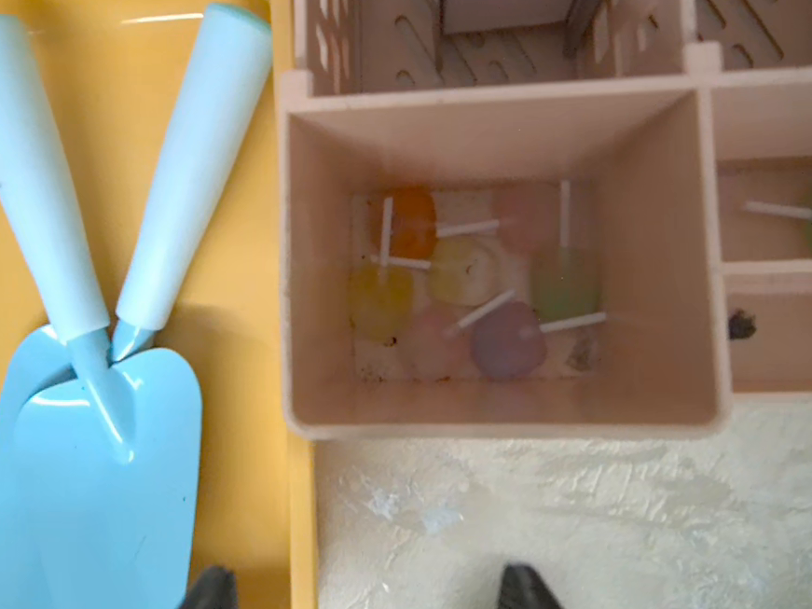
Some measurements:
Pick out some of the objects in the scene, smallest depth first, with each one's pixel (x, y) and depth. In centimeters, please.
1. lollipop: [565, 278]; 19.8 cm
2. lollipop: [507, 341]; 19.8 cm
3. light blue cylinder: [230, 62]; 19.9 cm
4. lollipop: [527, 214]; 20.2 cm
5. lollipop: [465, 272]; 20.4 cm
6. lollipop: [412, 211]; 20.5 cm
7. lollipop: [433, 344]; 20.5 cm
8. lollipop: [380, 299]; 20.6 cm

